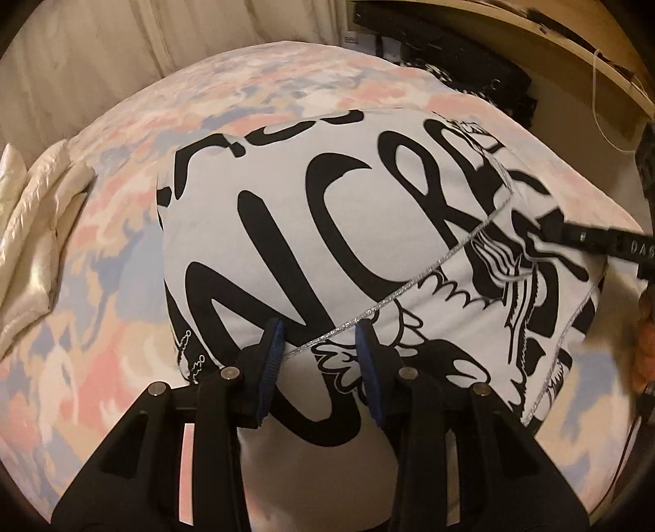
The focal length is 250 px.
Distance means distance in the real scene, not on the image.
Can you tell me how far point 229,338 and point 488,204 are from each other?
18.4 cm

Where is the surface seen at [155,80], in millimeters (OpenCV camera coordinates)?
(-895, -968, 834)

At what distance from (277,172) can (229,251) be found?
5.7 cm

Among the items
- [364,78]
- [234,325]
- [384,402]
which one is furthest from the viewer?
[364,78]

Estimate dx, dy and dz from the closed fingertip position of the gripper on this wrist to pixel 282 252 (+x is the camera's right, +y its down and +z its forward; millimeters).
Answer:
(-22, -40, 2)

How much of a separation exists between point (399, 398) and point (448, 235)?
104mm

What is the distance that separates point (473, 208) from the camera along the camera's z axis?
0.14 meters

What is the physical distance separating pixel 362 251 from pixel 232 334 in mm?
82

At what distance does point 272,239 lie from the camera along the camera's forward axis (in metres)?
0.13

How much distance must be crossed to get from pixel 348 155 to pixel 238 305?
11.2 centimetres

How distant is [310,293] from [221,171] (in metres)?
0.10

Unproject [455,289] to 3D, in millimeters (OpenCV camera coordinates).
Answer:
(75, 16, 128)

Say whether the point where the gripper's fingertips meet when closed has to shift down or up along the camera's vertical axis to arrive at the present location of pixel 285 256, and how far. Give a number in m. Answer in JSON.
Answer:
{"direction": "up", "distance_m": 0.038}

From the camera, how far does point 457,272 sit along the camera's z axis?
131 millimetres

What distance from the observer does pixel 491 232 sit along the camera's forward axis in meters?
0.14

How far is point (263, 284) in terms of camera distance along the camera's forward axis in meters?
0.13

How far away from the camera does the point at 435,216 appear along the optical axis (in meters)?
0.14

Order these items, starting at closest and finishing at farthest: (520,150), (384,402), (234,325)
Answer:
(384,402) → (234,325) → (520,150)

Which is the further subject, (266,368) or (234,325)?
(234,325)

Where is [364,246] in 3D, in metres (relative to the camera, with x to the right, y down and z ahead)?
(0.021, -0.009, 0.133)

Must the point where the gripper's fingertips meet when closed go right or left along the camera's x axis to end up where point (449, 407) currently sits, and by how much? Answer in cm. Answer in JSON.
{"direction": "right", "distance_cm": 4.0}

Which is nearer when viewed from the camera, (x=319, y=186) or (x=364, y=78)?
(x=319, y=186)

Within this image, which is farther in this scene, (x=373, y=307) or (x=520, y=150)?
(x=520, y=150)

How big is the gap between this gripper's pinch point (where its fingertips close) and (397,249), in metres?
0.06

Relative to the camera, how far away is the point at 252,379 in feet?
0.24

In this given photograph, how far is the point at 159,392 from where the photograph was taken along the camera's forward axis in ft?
0.20

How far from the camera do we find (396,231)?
0.14m
